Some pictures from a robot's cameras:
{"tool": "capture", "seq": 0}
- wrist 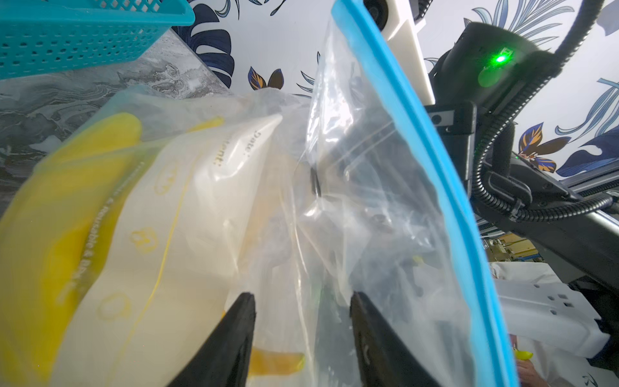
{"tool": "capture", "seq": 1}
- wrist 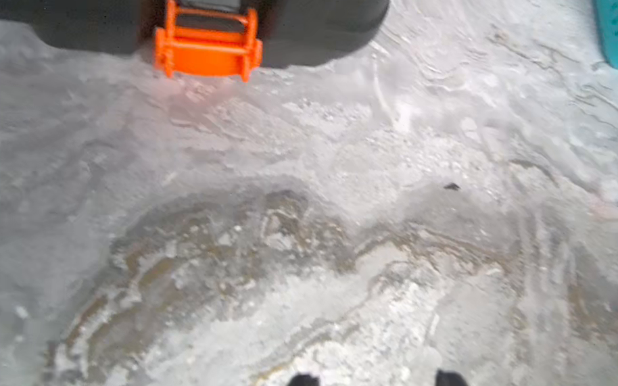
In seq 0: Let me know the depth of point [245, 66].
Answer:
around 49.6 centimetres
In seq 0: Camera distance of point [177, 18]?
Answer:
around 26.9 centimetres
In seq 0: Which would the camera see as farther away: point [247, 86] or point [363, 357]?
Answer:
point [247, 86]
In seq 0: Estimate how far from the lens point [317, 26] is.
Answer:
around 42.7 centimetres
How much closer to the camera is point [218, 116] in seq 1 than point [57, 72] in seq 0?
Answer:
3.4 centimetres
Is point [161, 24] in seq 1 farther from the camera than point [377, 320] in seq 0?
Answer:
yes
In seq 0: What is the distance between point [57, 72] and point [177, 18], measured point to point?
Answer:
around 14.2 centimetres
